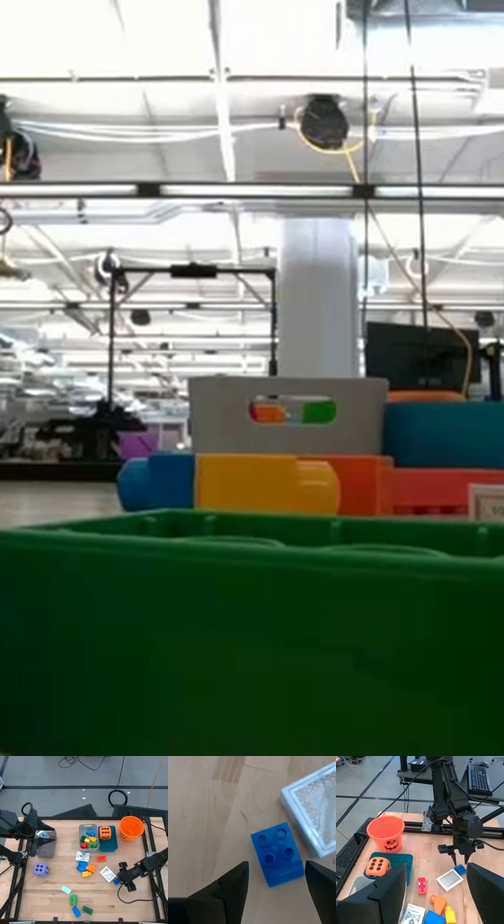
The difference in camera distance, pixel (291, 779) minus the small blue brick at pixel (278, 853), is 1 inch.
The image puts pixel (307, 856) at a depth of 5 inches.
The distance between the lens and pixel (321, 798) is 5 inches.
